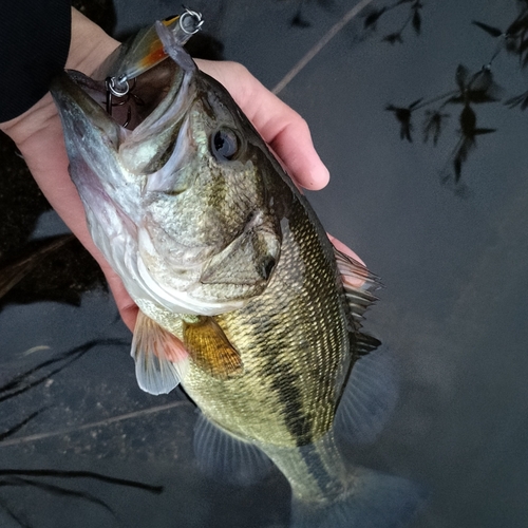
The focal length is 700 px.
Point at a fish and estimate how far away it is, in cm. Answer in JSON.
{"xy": [237, 288], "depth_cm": 37.1}
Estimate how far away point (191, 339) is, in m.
0.41
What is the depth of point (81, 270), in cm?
54.8
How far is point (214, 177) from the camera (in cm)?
34.3
